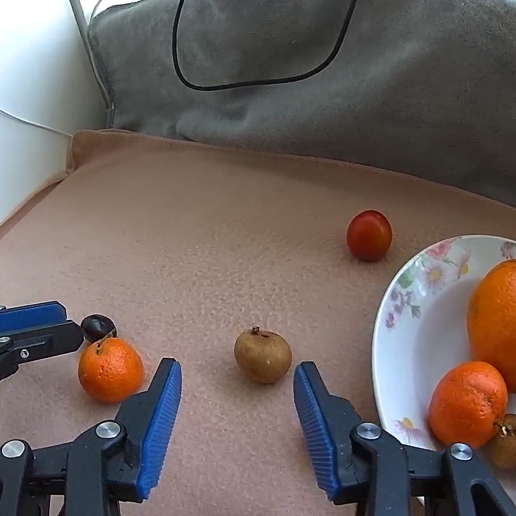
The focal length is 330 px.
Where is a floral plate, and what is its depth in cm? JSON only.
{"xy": [420, 321], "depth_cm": 15.0}
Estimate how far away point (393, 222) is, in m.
0.217
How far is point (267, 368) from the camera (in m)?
0.151
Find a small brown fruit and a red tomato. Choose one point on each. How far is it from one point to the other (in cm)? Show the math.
Small brown fruit: pixel (262, 354), depth ≈ 15.2 cm
Red tomato: pixel (368, 233), depth ≈ 19.0 cm
Difference across the image ≈ 9.7 cm
Depth difference = 19.0 - 15.2 = 3.8 cm
Distance = √(difference across the image² + depth difference²) = √(9.7² + 3.8²) = 10.4 cm
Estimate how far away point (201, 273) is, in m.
0.224
